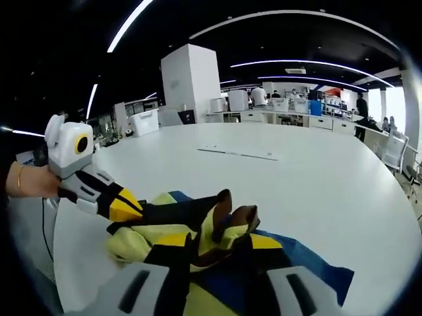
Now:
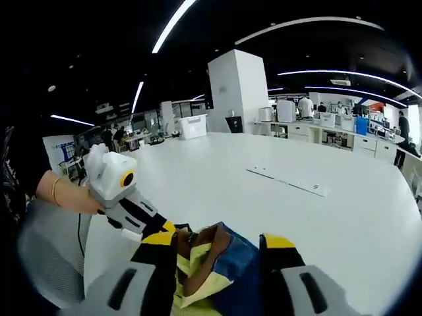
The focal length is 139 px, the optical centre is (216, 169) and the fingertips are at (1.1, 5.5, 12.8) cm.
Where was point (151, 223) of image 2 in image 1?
[106, 191]
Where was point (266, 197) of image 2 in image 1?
[218, 167]
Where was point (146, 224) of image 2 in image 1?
[101, 192]
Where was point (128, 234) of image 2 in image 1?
[84, 204]
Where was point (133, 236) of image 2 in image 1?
[89, 207]
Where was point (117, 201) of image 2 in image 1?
[72, 171]
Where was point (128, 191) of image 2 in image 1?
[84, 162]
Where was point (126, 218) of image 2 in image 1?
[82, 188]
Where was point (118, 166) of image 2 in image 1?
[72, 129]
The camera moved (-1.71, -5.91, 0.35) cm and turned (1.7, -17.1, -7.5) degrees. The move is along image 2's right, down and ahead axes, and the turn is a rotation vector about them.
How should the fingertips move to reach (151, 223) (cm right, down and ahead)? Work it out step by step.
In image 1: (106, 191)
Lens distortion: too large to triangulate
Estimated depth: about 18.9 cm
Right of the camera: about -10.2 cm
Down from the camera: about 8.4 cm
Offset = (right, down, depth) - fingertips = (-10.2, 8.4, 18.9) - (1.1, 5.5, 12.8) = (-11.3, 2.9, 6.1) cm
If I closed now, would that point be between the fingertips? no
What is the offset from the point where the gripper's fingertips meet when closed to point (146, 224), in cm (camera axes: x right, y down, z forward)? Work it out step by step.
In image 1: (101, 192)
Lens distortion: too large to triangulate
Estimated depth: about 18.4 cm
Right of the camera: about -10.8 cm
Down from the camera: about 8.4 cm
Offset = (right, down, depth) - fingertips = (-10.8, 8.4, 18.4) - (1.1, 5.5, 12.8) = (-11.9, 2.9, 5.6) cm
If I closed now, would that point be between the fingertips? no
